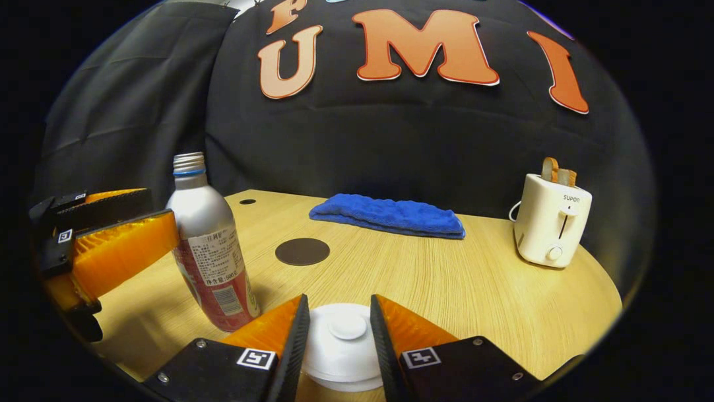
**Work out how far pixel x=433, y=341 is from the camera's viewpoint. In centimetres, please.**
It's 7.9 centimetres away.

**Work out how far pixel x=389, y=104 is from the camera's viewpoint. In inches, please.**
About 19.9 inches from the camera.

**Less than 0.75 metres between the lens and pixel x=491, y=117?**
Yes

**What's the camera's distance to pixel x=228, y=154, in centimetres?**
The depth is 82.2 centimetres.

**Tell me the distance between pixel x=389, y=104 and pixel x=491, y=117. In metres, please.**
Estimated: 0.273 metres.

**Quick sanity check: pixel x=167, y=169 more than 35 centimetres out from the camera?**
Yes

